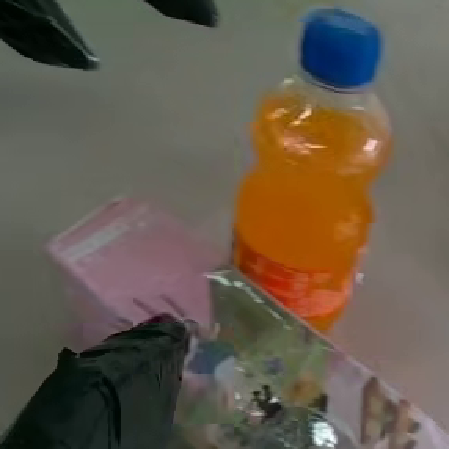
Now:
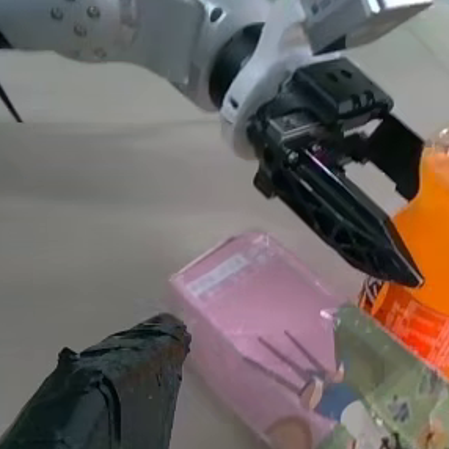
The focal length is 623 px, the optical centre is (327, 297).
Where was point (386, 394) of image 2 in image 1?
[261, 350]
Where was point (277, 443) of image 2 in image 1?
hidden
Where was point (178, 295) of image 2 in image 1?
[55, 263]
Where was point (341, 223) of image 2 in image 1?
moved
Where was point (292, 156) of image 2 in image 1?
moved
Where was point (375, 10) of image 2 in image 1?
moved
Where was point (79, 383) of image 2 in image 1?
on the gripper
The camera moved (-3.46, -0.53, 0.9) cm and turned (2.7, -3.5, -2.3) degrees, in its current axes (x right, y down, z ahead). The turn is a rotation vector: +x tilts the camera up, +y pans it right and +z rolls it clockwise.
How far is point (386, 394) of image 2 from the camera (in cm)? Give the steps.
Match in image 1: (261, 350)
Lens distortion: small
Without the rotation = (261, 350) rotated by (-2.7, 3.5, 2.3) degrees = (296, 377)
Disparity in x = 296 - 386 = -90 px
Pixels from centre = 296 - 327 = -31 px
Depth = (focal length * move right - pixels from centre * move ahead) / disparity = (623 * (-3.46) - (-31) * 0.9) / (-90) = (-2155.58 - (-27.9)) / (-90) = -2127.68 / (-90) = 23.6 cm
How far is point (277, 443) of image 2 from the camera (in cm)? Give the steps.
Match in image 1: hidden, so can't triangulate
Depth ~ 23.2 cm
